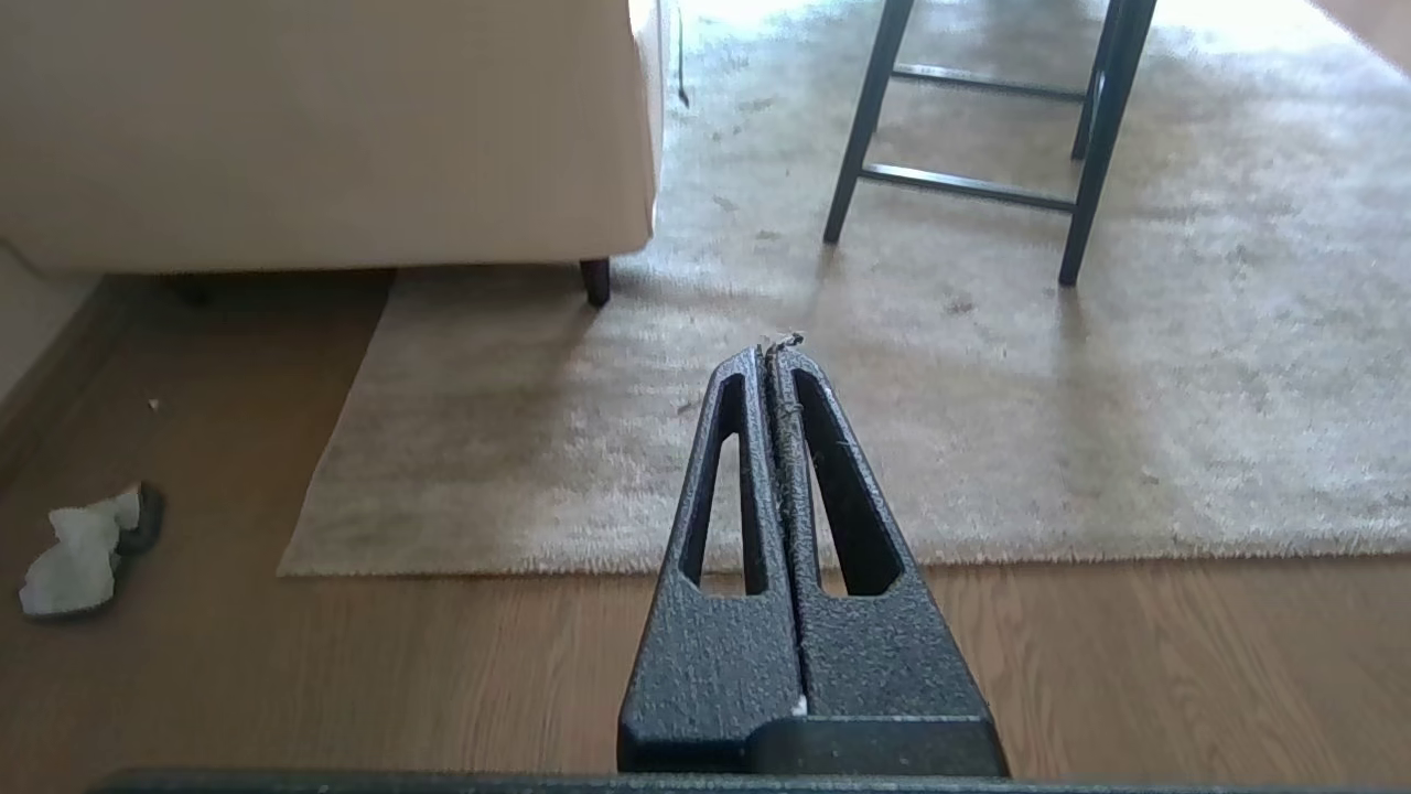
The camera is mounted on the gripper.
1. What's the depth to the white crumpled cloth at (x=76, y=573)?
77.6 cm
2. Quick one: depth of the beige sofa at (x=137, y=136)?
79.4 cm
